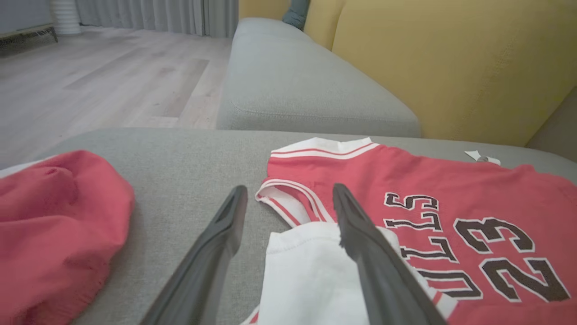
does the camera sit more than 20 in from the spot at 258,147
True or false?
False.
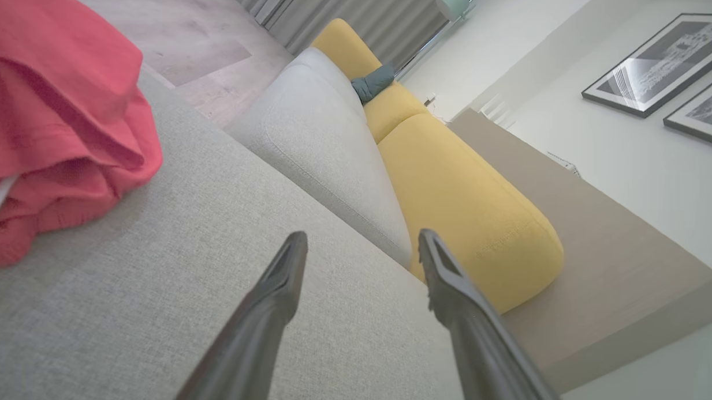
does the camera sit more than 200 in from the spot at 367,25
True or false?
False.
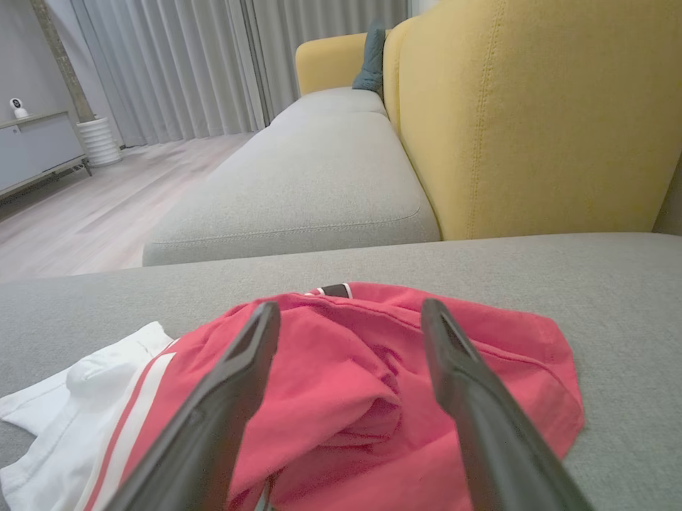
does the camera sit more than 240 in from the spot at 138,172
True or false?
False.
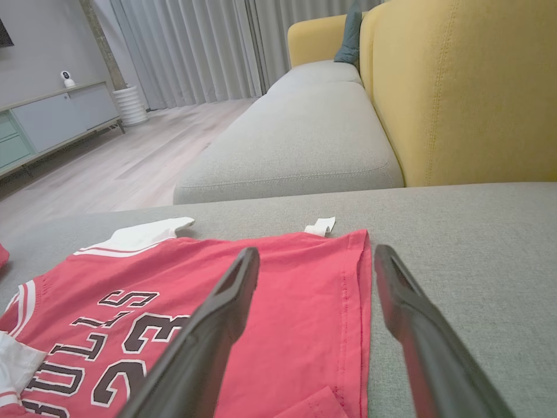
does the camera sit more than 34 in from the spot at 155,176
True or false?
True.
